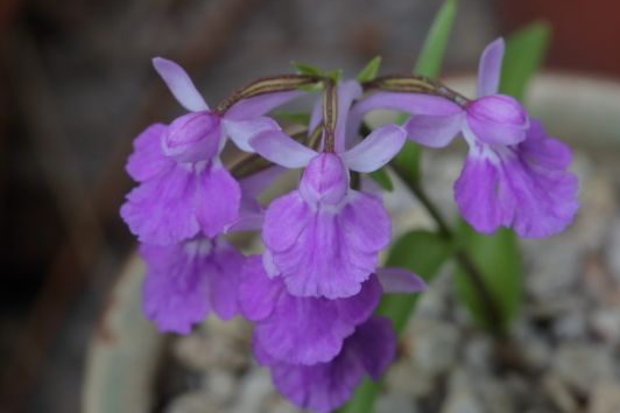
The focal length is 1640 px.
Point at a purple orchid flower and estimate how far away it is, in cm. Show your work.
Location: (495, 155)
Opposite edges: (379, 92), (568, 223)
Apparent span = √((568 - 379)² + (223 - 92)²) = 230 px
True span ≈ 3.8 cm
Depth = focal length × true span / apparent span = 1640 × 3.8 / 230 = 27.1 cm
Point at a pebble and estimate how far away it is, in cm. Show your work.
Location: (583, 365)
Opposite edges: (554, 361), (613, 370)
Apparent span = √((613 - 554)² + (370 - 361)²) = 60 px
True span ≈ 1.3 cm
Depth = focal length × true span / apparent span = 1640 × 1.3 / 60 = 35.5 cm
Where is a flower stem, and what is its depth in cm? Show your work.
Location: (459, 256)
Opposite edges: (392, 162), (504, 335)
Apparent span = √((504 - 392)² + (335 - 162)²) = 206 px
True span ≈ 4.2 cm
Depth = focal length × true span / apparent span = 1640 × 4.2 / 206 = 33.4 cm
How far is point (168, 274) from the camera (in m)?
0.290
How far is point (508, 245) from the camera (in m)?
0.332
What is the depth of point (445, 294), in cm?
36.2
